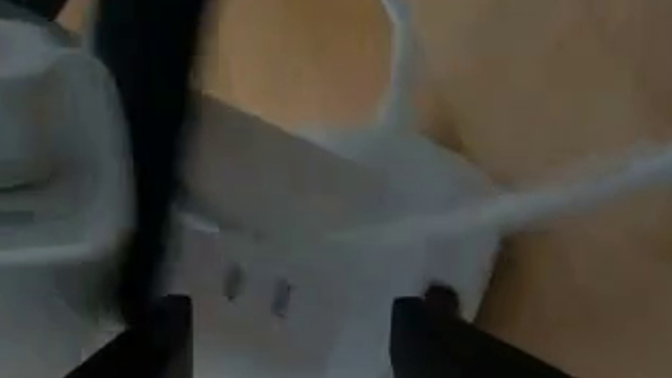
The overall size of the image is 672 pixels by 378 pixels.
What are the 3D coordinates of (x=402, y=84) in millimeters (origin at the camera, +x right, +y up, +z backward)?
(20, 32, -225)

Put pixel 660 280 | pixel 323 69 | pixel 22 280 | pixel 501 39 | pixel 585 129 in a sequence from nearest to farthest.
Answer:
pixel 22 280
pixel 660 280
pixel 585 129
pixel 501 39
pixel 323 69

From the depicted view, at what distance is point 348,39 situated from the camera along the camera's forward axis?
0.26m

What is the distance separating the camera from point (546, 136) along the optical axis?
0.18 meters

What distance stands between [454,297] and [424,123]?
0.213 ft

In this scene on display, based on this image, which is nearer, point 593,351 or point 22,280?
point 22,280

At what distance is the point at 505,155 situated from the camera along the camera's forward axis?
0.19 meters

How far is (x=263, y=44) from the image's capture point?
0.996 ft

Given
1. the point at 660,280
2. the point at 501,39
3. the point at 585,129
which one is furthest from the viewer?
the point at 501,39

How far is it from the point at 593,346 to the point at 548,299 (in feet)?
0.05

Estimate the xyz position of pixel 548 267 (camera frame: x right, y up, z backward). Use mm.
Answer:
(47, -18, -167)

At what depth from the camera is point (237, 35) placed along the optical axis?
0.33m

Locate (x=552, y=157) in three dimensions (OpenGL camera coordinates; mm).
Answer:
(51, 7, -176)

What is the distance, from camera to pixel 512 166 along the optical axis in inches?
7.26

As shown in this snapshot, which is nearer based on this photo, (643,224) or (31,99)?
(31,99)

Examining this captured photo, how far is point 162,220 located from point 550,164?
0.11 metres

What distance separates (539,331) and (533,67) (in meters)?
0.07

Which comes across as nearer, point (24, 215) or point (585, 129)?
point (24, 215)

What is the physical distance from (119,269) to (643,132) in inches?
4.83

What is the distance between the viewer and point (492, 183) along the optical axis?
0.18 meters

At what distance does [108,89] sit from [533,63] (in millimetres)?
132

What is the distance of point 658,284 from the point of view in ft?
0.49

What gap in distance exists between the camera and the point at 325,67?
26.0 cm
